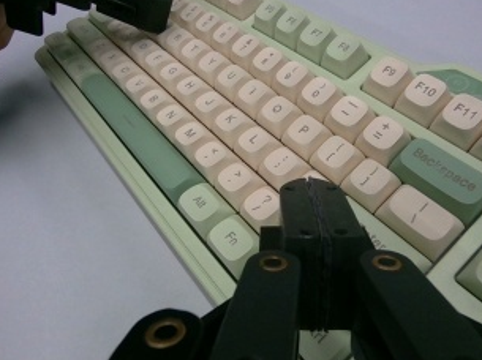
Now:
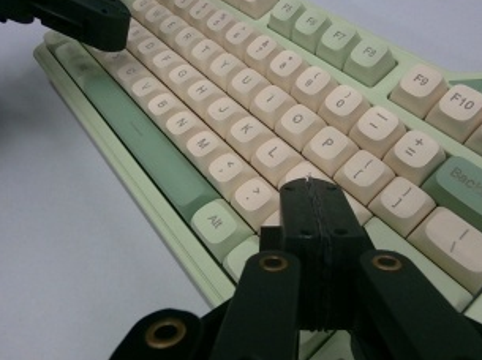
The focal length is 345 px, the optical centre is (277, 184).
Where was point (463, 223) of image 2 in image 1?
[424, 197]
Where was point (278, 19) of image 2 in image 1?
[261, 19]
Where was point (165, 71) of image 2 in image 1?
[156, 69]
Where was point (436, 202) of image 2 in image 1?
[401, 180]
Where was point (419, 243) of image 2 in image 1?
[385, 217]
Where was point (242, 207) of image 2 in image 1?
[224, 188]
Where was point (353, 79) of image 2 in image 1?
[329, 73]
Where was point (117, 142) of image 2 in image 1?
[111, 135]
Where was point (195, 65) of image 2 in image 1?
[184, 63]
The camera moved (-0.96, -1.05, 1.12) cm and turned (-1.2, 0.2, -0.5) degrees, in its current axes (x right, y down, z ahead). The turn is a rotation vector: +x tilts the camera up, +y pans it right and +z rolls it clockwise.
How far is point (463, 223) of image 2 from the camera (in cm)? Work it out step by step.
In image 1: (424, 197)
Lens distortion: small
With the camera's turn undone = (424, 197) rotated by (1.2, -0.2, 0.5) degrees = (422, 191)
Parallax in x = 422 - 463 = -41 px
Pixels from centre = 422 - 277 = 145 px
Depth = (focal length · move right - pixels from centre · move ahead) / parallax = (345 · (-0.96) - 145 · 1.12) / (-41) = (-331.2 - 162.4) / (-41) = -493.6 / (-41) = 12.0 cm
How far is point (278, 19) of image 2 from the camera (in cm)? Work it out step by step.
In image 1: (261, 19)
Lens distortion: small
With the camera's turn undone = (261, 19) rotated by (1.2, -0.2, 0.5) degrees = (261, 10)
Parallax in x = 261 - 278 = -17 px
Pixels from centre = 261 - 277 = -16 px
Depth = (focal length · move right - pixels from centre · move ahead) / parallax = (345 · (-0.96) - (-16) · 1.12) / (-17) = (-331.2 - (-17.92)) / (-17) = -313.28 / (-17) = 18.4 cm
